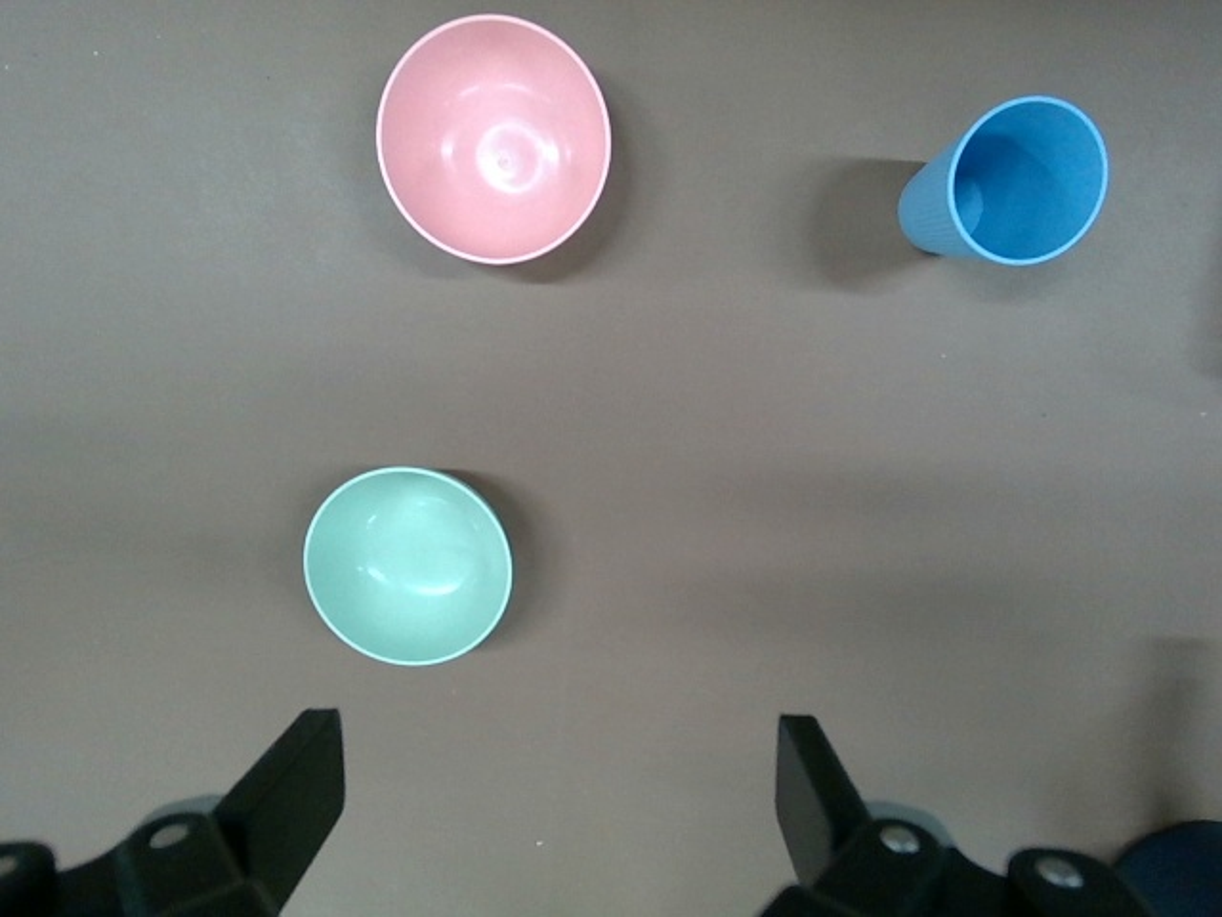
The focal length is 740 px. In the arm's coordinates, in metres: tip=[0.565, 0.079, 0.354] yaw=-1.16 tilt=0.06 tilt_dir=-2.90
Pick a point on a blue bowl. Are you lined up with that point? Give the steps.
Blue bowl: pixel (409, 562)
Going straight down, the gripper lands at: (600, 458)
Offset right in the picture ≈ -0.136 m
Offset up in the picture ≈ -0.074 m
Picture right, in the arm's axes = (cos(yaw), sin(yaw)) = (cos(-1.16), sin(-1.16)) = (0.399, -0.917)
Picture up, in the arm's axes = (-sin(yaw), cos(yaw)) = (0.917, 0.399)
Move = offset right * picture right + offset up * picture up = -0.136 * (0.399, -0.917) + (-0.074) * (0.917, 0.399) = (-0.122, 0.095) m
New position = tip + move = (0.565, 0.079) + (-0.122, 0.095) = (0.443, 0.174) m
Distance to move = sqrt((-0.122)^2 + 0.095^2) = 0.155 m
Lined up (within 0.02 m)? 0.155 >= 0.02, so no
